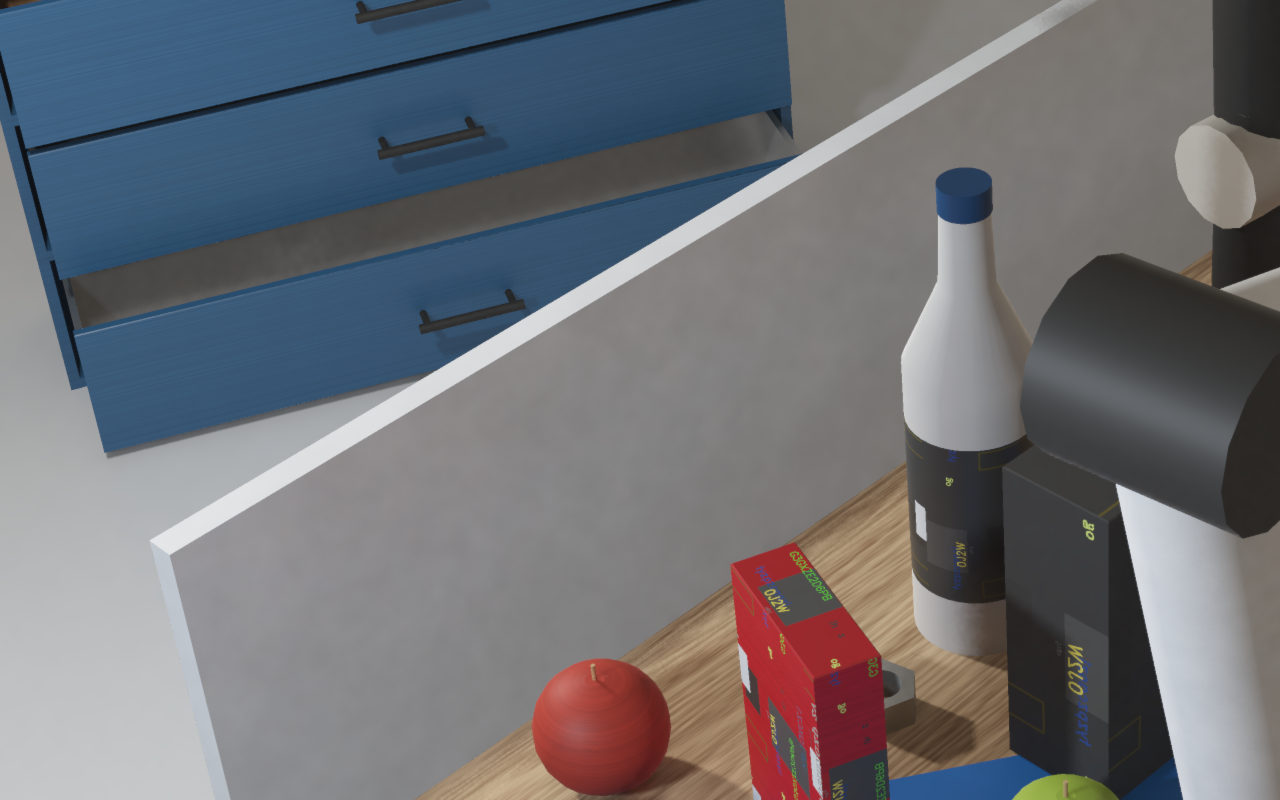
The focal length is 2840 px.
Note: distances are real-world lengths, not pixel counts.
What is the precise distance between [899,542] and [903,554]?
12 mm

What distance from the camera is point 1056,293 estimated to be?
2147 millimetres

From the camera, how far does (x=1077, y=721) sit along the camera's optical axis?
5.006 feet

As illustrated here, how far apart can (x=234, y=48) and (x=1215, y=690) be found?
6.570ft

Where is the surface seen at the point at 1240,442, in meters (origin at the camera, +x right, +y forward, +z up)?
(0.201, 0.951, -0.014)

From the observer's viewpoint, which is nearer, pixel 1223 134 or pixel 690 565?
pixel 1223 134

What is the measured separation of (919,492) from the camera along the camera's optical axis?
1607mm

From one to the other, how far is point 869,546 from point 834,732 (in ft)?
1.114

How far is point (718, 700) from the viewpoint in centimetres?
164.5

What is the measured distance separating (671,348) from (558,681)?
1.146 ft

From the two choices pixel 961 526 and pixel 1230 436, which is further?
pixel 961 526

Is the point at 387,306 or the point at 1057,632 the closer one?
the point at 1057,632

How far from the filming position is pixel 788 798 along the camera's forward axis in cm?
150.1

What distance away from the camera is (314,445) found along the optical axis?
169.1cm

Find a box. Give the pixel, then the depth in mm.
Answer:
(1077, 629), 1487 mm

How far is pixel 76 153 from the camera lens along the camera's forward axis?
9.655 feet

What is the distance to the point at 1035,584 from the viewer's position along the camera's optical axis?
1.497 meters

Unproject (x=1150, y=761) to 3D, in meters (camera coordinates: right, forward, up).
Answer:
(0.279, 1.554, -0.198)
